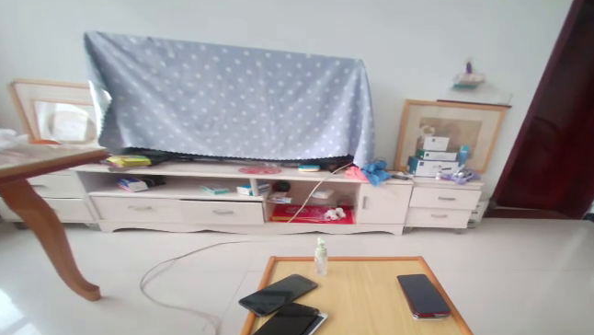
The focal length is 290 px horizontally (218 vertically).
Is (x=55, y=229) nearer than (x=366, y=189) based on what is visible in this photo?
Yes

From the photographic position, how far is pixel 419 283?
564mm

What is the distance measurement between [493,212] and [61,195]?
2.914 metres

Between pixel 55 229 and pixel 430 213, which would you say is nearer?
pixel 55 229

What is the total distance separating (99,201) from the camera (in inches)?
84.87

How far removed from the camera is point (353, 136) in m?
1.798

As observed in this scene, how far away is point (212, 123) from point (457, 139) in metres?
1.554

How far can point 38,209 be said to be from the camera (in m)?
1.202

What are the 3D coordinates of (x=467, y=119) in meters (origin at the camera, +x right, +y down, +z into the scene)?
(1.121, -0.437, 1.929)

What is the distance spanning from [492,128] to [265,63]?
1.508m

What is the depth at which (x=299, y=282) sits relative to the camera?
2.128 feet

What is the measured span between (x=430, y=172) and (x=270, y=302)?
1531mm

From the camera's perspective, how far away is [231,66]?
1853 mm

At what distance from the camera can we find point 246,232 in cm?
194.3

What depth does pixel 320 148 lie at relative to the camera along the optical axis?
188.5 cm

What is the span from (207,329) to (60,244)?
0.686 meters

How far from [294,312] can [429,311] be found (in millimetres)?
270

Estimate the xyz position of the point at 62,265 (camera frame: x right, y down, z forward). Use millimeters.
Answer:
(-880, 512, 1273)

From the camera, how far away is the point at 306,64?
1.766m

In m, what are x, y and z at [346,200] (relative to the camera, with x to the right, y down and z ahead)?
(0.353, 0.303, 2.123)
